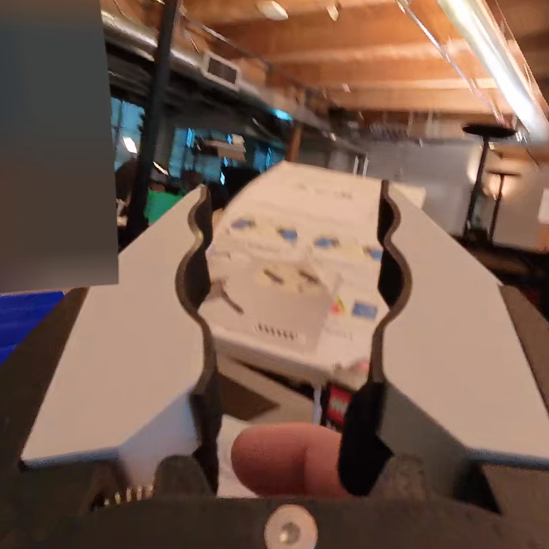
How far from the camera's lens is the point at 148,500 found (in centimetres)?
5.6

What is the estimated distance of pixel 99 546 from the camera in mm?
53

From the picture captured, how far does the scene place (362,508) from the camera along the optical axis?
0.06 metres

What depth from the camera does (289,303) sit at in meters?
0.56

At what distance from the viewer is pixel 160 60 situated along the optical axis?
126.2cm
